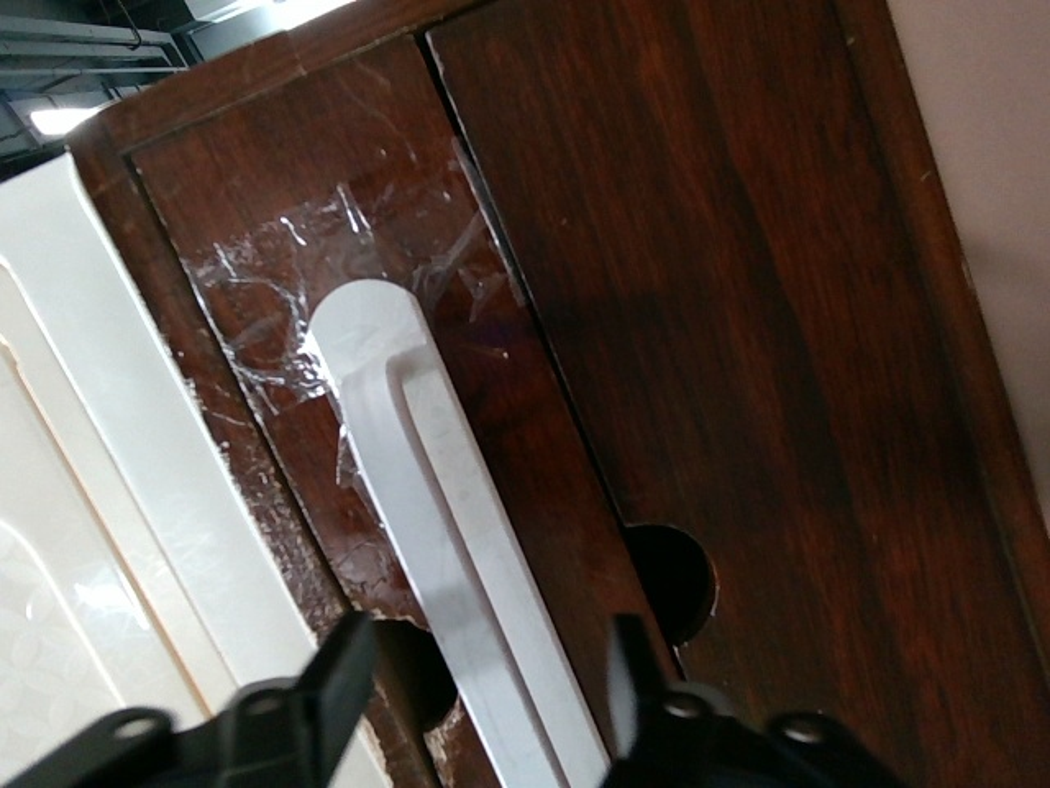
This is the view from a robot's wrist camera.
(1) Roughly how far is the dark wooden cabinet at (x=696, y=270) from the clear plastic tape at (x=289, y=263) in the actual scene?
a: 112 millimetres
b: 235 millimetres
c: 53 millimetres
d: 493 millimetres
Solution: a
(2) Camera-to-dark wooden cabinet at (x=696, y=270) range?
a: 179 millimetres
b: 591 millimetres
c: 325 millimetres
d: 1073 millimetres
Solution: a
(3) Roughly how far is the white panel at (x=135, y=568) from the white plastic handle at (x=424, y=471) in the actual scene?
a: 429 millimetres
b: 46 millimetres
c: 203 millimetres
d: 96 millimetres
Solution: d
